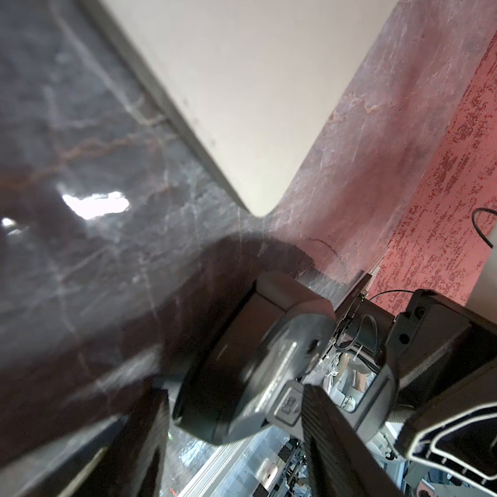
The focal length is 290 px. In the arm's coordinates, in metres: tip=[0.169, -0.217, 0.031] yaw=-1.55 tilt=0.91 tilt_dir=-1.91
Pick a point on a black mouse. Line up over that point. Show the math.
Black mouse: at (242, 369)
Spot straight below the gripper: (236, 400)
Offset right in the picture ≈ 0.001 m
Offset up in the picture ≈ 0.021 m
Picture right, in the arm's axes = (cos(yaw), sin(yaw)) = (cos(-1.55), sin(-1.55)) = (0.021, -1.000)
Picture up, in the arm's axes = (-sin(yaw), cos(yaw)) = (1.000, 0.021)
Move = offset right × picture right + offset up × picture up = 0.001 × (0.021, -1.000) + 0.021 × (1.000, 0.021) = (0.021, -0.001) m
Goal = tip + move = (0.169, -0.217) + (0.021, -0.001) = (0.190, -0.218) m
Length of the move = √(0.021² + (-0.001)²) = 0.021 m
Lined up to begin with (within 0.02 m)? 0.021 ≥ 0.02, so no
